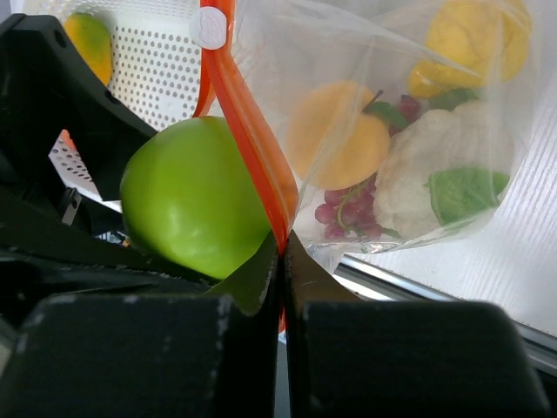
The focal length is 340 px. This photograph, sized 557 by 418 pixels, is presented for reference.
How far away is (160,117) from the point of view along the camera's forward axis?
1.476 feet

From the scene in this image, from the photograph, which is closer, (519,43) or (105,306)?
(105,306)

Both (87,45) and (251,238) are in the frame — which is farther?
(87,45)

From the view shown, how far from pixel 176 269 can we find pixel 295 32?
0.285m

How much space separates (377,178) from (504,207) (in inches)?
4.71

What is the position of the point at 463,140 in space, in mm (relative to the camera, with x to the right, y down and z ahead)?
(166, -51, 296)

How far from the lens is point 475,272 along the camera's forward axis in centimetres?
33.0

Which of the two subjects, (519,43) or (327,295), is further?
(519,43)

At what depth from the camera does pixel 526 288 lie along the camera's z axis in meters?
0.312

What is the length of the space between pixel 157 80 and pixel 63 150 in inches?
7.26

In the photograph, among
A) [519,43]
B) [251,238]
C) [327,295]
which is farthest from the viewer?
[519,43]

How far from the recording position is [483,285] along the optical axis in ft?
1.082

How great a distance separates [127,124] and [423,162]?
9.83 inches

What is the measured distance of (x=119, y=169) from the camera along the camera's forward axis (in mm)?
202

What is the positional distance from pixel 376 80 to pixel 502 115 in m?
0.114

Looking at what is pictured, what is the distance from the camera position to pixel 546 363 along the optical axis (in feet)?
1.038

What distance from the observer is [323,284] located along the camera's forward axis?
0.268 feet

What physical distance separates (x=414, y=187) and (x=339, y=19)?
0.178 m

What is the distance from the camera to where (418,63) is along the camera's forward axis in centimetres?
30.5

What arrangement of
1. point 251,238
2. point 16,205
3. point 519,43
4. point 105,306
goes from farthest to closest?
1. point 519,43
2. point 251,238
3. point 16,205
4. point 105,306

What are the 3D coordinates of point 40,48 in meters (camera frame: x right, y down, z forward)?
(-0.104, -0.066, 0.152)

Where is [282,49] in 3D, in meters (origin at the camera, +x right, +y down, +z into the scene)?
(0.007, -0.151, 0.345)

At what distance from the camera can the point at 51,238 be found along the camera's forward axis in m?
0.117
